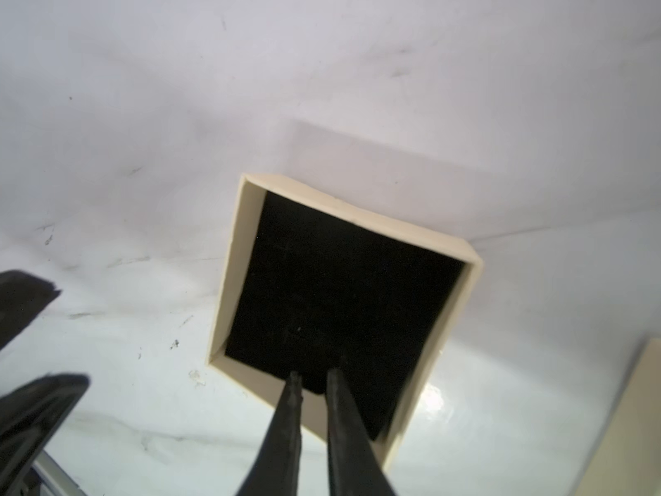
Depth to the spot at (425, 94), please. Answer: 0.112 metres.
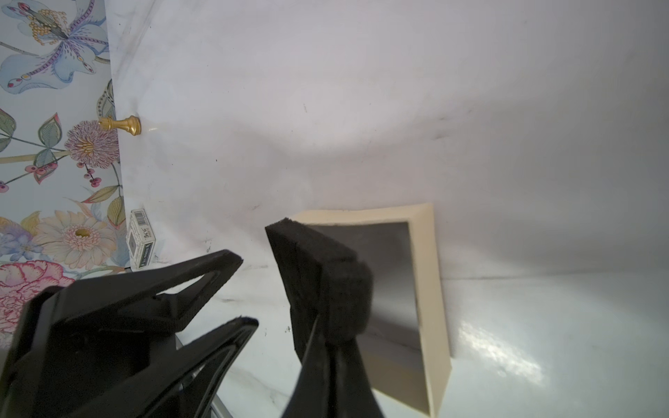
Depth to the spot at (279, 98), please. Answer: 0.182 metres.
